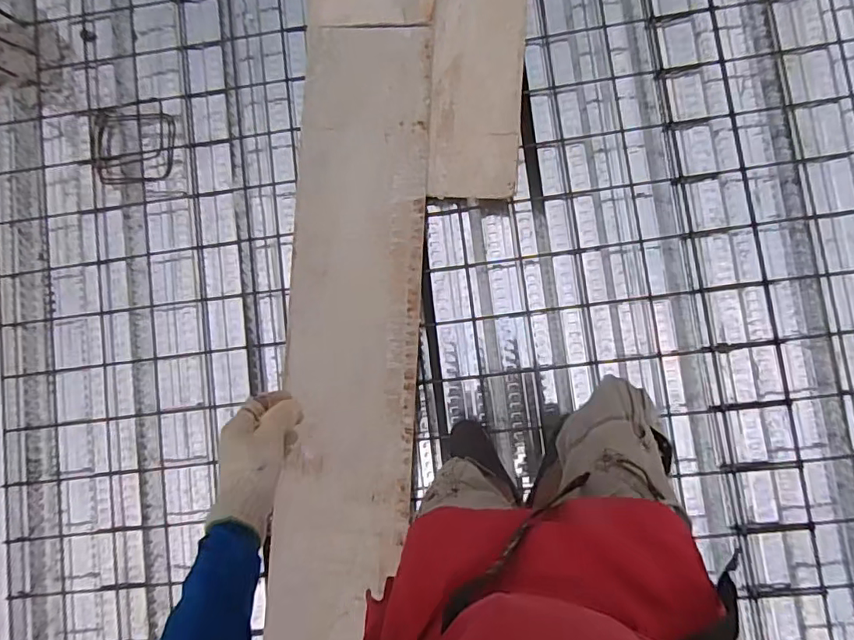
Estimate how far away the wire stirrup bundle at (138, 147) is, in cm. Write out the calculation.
Edges: (90, 146), (175, 146)
True size ≈ 24.6 cm
Size in the image = 175 - 90 = 85 px
Focal length ≈ 530 px
Depth = focal length × true size / size in the image = 530 × 24.6 / 85 = 153.4 cm
